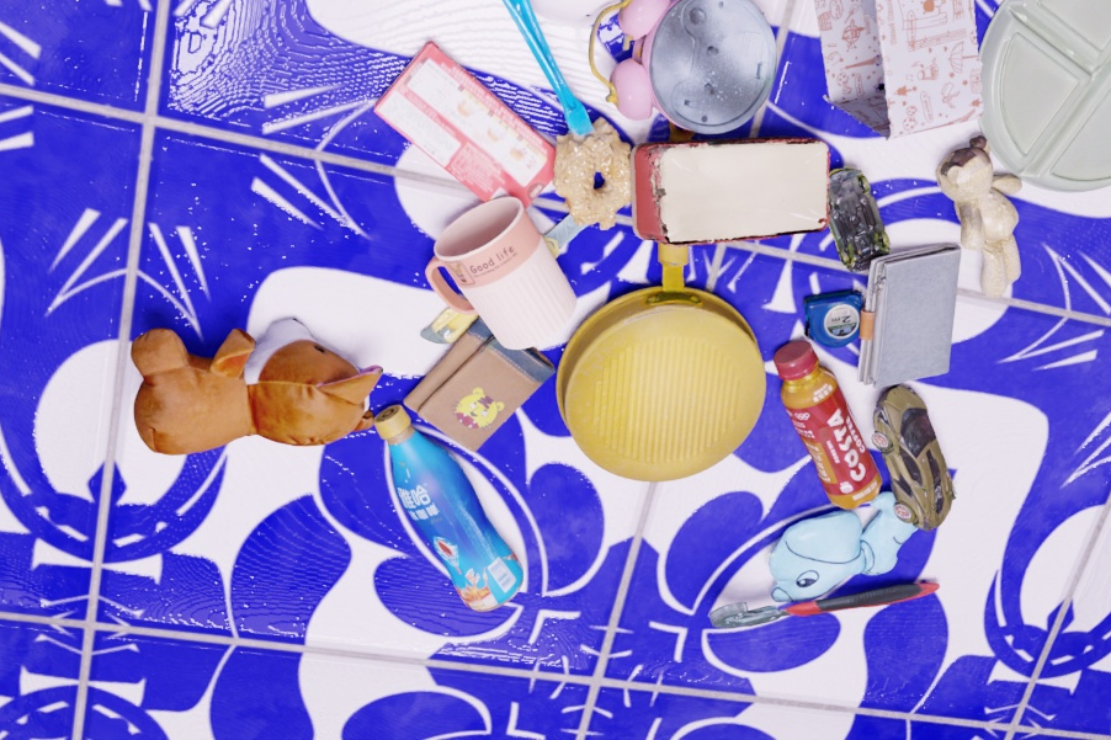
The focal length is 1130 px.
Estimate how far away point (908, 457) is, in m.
1.100
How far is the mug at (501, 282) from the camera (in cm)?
97.0
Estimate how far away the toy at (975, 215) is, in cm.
105.3
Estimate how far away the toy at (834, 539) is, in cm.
115.6
